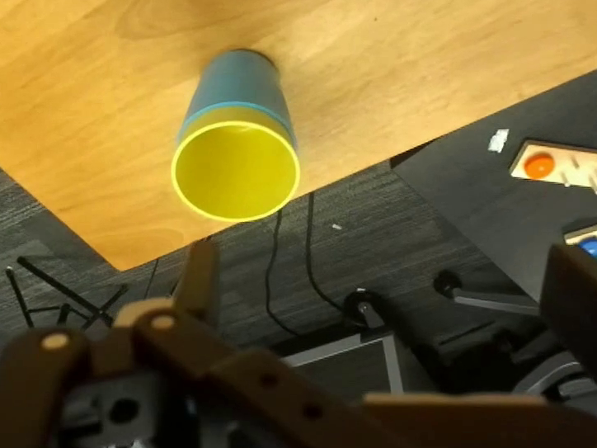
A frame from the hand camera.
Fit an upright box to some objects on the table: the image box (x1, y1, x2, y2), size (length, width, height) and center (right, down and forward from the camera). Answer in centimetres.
- blue cup: [178, 50, 295, 144]; [6.6, 2.2, 8.3]; [-3.9, -9.5, 39.0] cm

